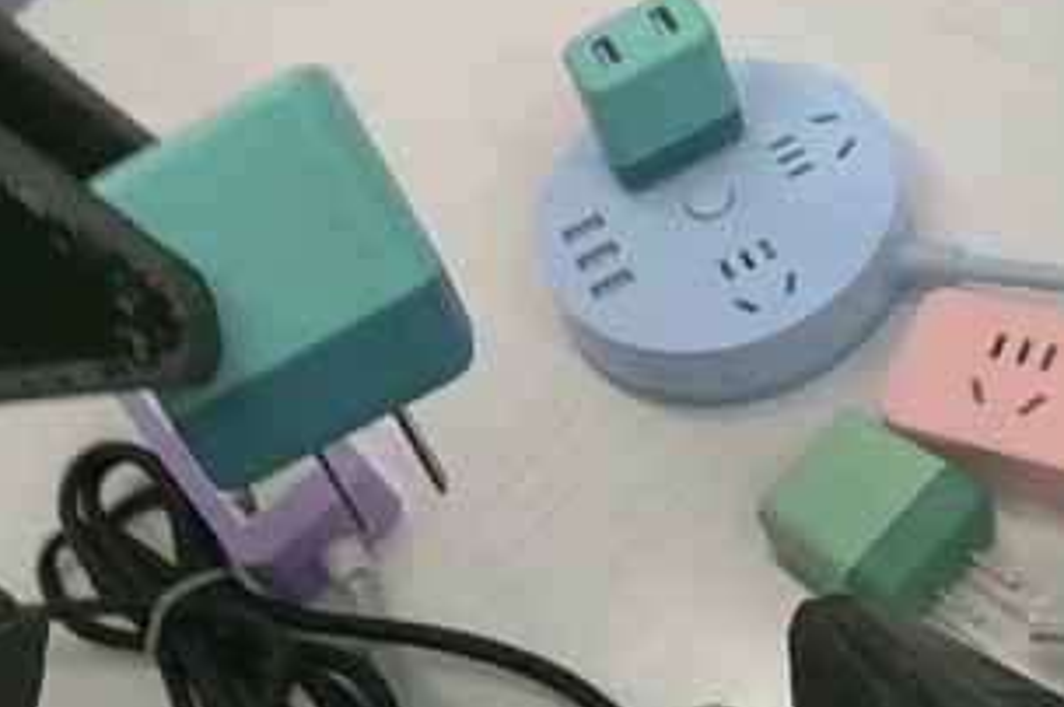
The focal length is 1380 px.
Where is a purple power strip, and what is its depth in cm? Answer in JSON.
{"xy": [281, 540], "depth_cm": 40.2}
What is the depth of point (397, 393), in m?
0.18
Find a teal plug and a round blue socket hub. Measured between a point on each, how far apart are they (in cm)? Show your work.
Teal plug: at (645, 71), depth ≈ 37.9 cm
Round blue socket hub: at (726, 281), depth ≈ 38.9 cm
Difference in the image plane ≈ 6.2 cm
Depth difference = 38.9 − 37.9 = 1.0 cm
Total distance = √(difference in the image plane² + depth difference²) = √(6.2² + 1.0²) = 6.3 cm
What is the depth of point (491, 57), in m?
0.51
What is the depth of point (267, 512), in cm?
40.8
